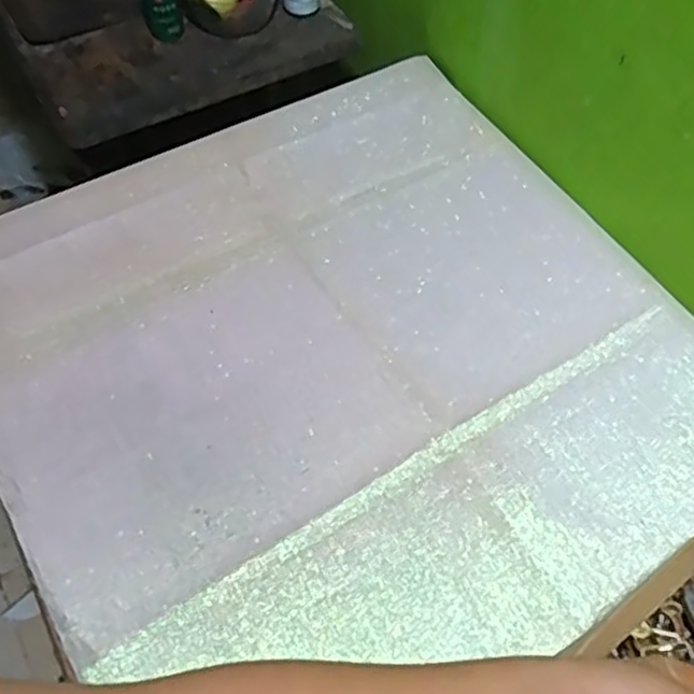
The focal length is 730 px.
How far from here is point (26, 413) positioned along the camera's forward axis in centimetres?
62.5

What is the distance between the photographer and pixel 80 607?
546mm

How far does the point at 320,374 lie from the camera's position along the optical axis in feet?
2.133

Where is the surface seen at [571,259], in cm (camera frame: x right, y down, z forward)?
(22.8, -8.9, 72.6)

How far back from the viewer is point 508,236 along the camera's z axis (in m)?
0.741

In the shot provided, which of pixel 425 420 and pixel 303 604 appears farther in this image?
pixel 425 420

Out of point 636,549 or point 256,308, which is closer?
point 636,549

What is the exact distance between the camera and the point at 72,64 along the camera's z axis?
88.4 cm

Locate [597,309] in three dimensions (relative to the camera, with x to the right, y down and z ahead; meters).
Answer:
(0.242, -0.036, 0.691)

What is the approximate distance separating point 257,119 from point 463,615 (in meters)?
0.563

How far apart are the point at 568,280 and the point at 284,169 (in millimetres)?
320

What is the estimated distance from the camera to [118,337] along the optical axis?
26.31 inches

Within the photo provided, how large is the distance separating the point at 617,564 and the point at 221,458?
32.5cm

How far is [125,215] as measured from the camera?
2.452 feet

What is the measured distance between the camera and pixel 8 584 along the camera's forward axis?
51.28 inches

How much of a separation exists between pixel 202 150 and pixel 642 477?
1.806ft

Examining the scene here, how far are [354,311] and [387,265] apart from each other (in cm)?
6.5

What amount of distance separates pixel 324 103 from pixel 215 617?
0.560 meters

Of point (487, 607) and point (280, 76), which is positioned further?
point (280, 76)

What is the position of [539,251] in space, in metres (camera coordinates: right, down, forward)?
(0.197, -0.098, 0.730)

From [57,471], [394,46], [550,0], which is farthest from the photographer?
[394,46]

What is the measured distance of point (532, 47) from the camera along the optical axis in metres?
0.725

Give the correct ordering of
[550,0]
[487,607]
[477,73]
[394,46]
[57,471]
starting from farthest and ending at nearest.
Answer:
[394,46], [477,73], [550,0], [57,471], [487,607]
